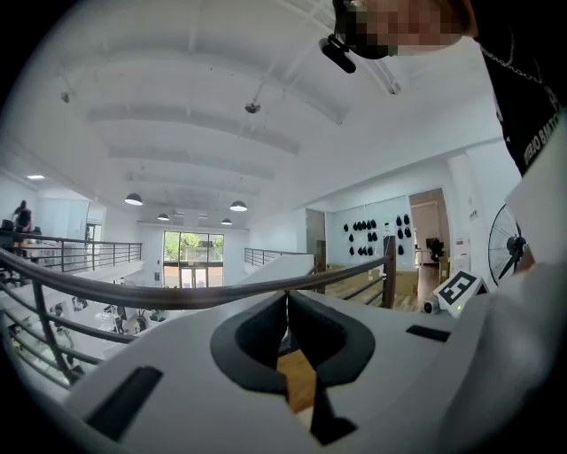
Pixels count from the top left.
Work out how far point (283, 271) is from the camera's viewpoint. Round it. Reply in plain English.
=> The depth is 2.2 m.
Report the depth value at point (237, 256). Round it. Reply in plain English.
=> I'd say 6.4 m.
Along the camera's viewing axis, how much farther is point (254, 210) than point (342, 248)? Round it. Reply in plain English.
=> 1.8 m more distance.
